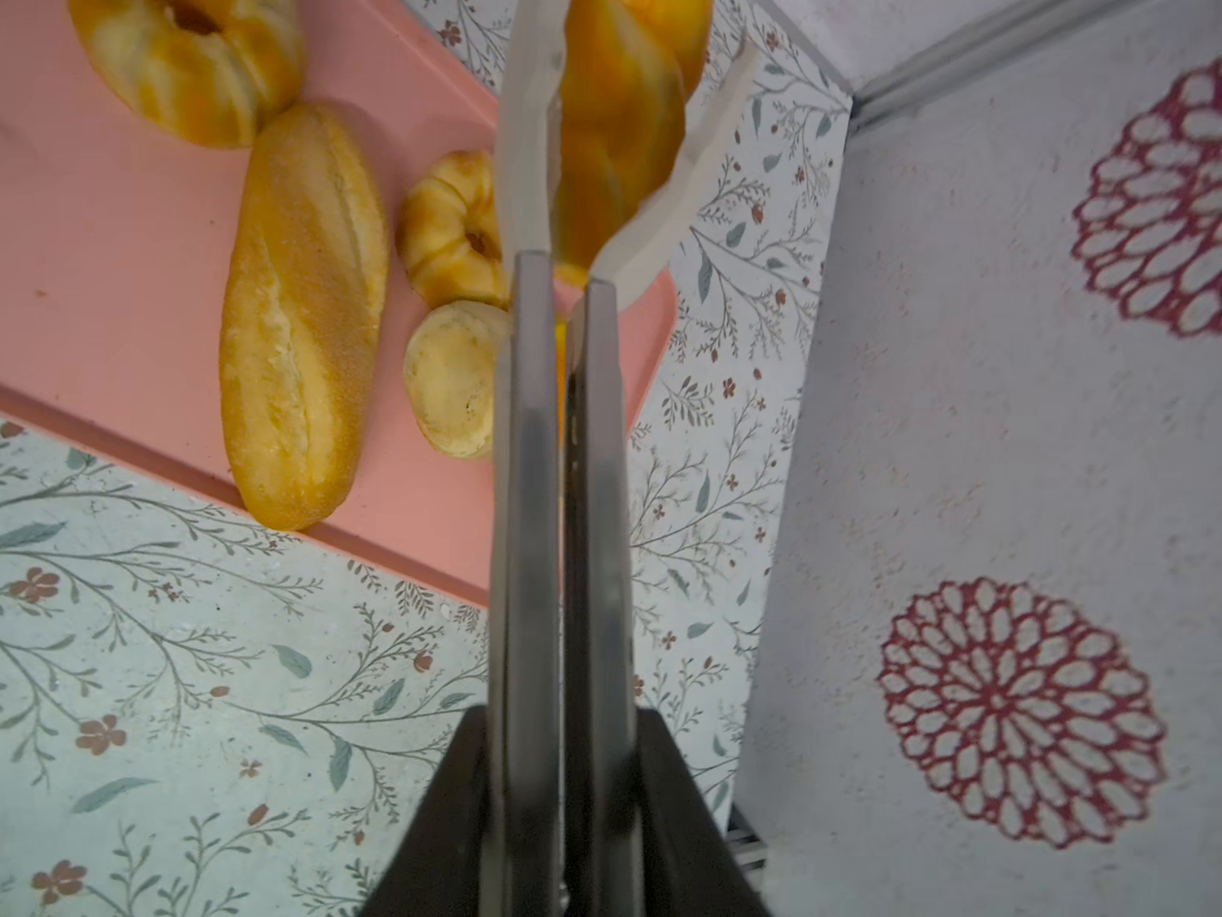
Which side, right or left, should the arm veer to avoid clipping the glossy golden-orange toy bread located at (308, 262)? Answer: right
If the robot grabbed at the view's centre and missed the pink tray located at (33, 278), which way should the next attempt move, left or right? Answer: left
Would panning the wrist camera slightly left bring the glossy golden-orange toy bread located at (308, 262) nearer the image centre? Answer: yes
